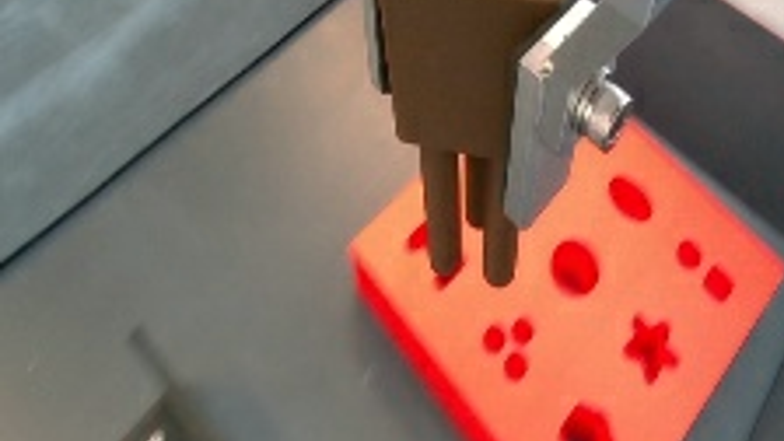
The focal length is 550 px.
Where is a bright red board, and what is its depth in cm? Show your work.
Position in the image: (631, 299)
Opposite edges: (453, 416), (734, 213)
Apparent span = sqrt((734 - 453)^2 + (416 - 213)^2) = 347 px
Actual span ≈ 24.6 cm
Distance from the camera = focal length * actual span / apparent span = 550 * 24.6 / 347 = 39.0 cm
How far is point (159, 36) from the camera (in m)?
0.494
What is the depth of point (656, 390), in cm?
36.0
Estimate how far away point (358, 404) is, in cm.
40.2
